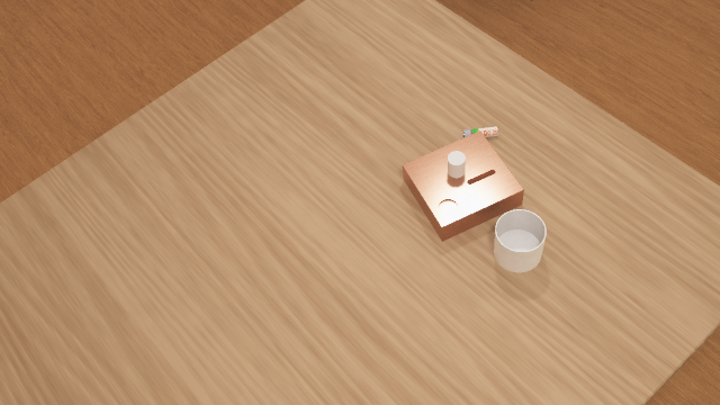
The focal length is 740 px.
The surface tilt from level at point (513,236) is 1°.
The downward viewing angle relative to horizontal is 56°.
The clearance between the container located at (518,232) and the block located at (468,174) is 3 cm.
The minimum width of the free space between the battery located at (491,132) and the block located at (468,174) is 1 cm.
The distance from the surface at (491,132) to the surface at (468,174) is 10 cm.
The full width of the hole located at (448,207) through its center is 3 cm.
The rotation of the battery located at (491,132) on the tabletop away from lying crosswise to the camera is 3°.
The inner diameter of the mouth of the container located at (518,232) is 6 cm.
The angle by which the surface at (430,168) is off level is 0°.
